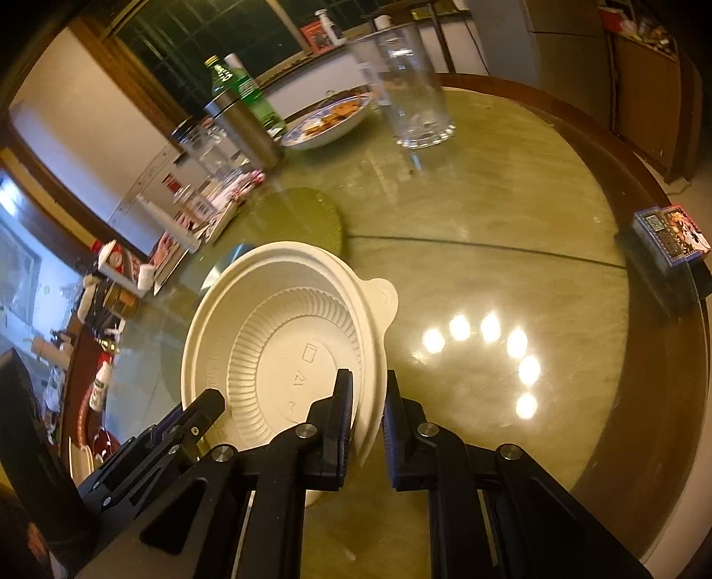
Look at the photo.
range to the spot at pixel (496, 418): 15 cm
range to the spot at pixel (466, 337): 19 cm
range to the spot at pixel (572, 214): 19 cm
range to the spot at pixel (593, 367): 13 cm
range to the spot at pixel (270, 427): 16 cm
